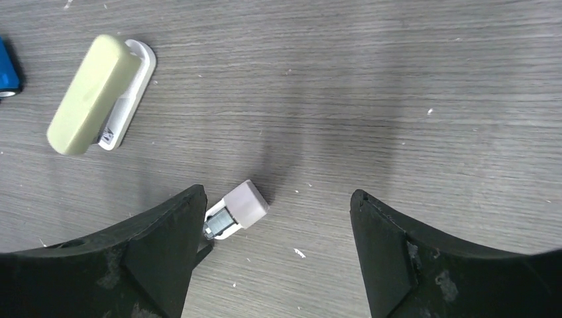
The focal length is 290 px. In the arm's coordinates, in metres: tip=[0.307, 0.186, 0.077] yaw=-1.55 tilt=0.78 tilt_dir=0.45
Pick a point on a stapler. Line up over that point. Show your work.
Stapler: at (102, 97)
Where the gripper would land: (311, 168)
Gap right in the picture ≈ -0.149 m
Gap up in the picture ≈ 0.050 m
Picture right, in the arm's axes = (cos(yaw), sin(yaw)) = (cos(-1.55), sin(-1.55)) = (0.021, -1.000)
Picture up, in the arm's axes = (-sin(yaw), cos(yaw)) = (1.000, 0.021)
Move = gap right · picture right + gap up · picture up = -0.149 · (0.021, -1.000) + 0.050 · (1.000, 0.021) = (0.047, 0.150) m
Goal = tip + move = (0.307, 0.186) + (0.047, 0.150) = (0.354, 0.336) m
Distance to move = √(0.047² + 0.150²) = 0.157 m
Lined up already (within 0.02 m)? 0.157 ≥ 0.02, so no
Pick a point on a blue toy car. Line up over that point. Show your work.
Blue toy car: at (10, 85)
Where the gripper would land: (311, 168)
Gap right in the picture ≈ -0.303 m
Gap up in the picture ≈ 0.063 m
Picture right, in the arm's axes = (cos(yaw), sin(yaw)) = (cos(-1.55), sin(-1.55)) = (0.021, -1.000)
Picture up, in the arm's axes = (-sin(yaw), cos(yaw)) = (1.000, 0.021)
Move = gap right · picture right + gap up · picture up = -0.303 · (0.021, -1.000) + 0.063 · (1.000, 0.021) = (0.057, 0.304) m
Goal = tip + move = (0.307, 0.186) + (0.057, 0.304) = (0.364, 0.490) m
Distance to move = √(0.057² + 0.304²) = 0.309 m
Lined up already (within 0.02 m)? 0.309 ≥ 0.02, so no
